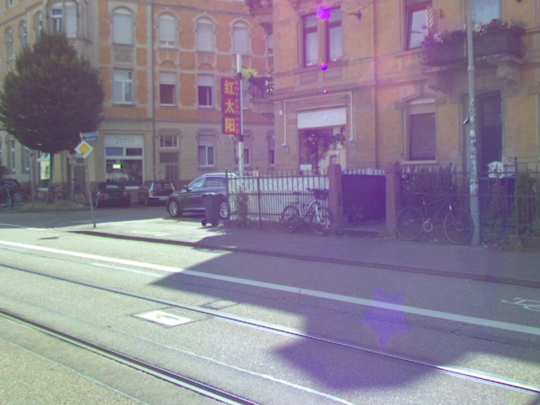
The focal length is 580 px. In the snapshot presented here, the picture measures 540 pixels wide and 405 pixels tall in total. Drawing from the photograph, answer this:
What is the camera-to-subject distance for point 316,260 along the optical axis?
10671 mm

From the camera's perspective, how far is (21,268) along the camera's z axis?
410 inches

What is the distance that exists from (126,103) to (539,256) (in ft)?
107

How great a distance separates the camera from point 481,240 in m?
10.8

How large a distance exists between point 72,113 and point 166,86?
14.5 metres

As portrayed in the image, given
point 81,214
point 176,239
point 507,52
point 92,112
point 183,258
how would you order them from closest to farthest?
point 183,258 → point 176,239 → point 507,52 → point 81,214 → point 92,112

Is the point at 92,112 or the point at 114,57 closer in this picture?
the point at 92,112

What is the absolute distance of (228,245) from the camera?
1289 centimetres

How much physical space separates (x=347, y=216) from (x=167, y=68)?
1115 inches

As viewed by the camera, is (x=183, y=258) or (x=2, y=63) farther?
(x=2, y=63)

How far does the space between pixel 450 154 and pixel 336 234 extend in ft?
21.0

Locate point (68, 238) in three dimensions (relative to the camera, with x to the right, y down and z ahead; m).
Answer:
(-5.34, 0.91, 16.22)

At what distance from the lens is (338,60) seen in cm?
2152

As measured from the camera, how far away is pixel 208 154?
41007 millimetres

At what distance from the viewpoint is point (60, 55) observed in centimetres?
3122

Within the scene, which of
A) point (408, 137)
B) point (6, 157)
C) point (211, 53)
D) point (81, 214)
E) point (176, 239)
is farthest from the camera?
point (6, 157)

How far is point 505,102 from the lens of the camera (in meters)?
19.9

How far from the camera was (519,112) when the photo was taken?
16191mm

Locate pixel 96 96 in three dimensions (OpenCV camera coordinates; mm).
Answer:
(-9341, -5597, 32234)

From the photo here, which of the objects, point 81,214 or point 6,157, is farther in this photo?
point 6,157

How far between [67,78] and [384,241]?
2372cm

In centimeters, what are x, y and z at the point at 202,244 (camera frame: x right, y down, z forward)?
(-147, 90, 1323)

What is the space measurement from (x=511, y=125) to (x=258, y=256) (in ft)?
30.7
